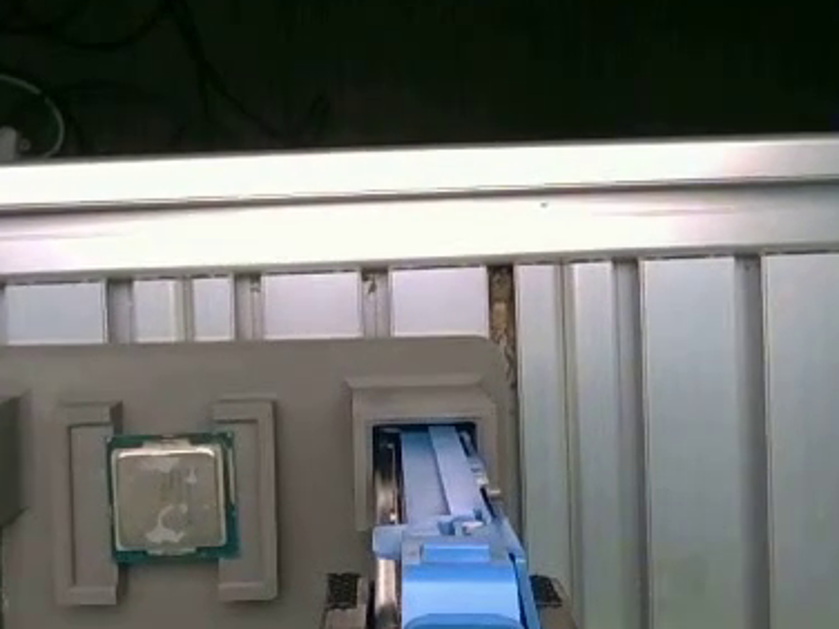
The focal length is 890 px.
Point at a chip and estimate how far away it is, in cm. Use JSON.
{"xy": [168, 498], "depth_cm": 25.4}
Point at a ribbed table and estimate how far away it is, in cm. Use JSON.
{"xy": [804, 436], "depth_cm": 28.2}
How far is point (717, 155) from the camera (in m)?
0.280
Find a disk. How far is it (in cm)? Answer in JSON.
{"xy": [438, 494], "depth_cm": 17.5}
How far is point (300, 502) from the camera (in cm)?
26.6
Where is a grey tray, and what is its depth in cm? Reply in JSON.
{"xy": [288, 391], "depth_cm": 26.6}
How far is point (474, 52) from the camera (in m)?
1.103
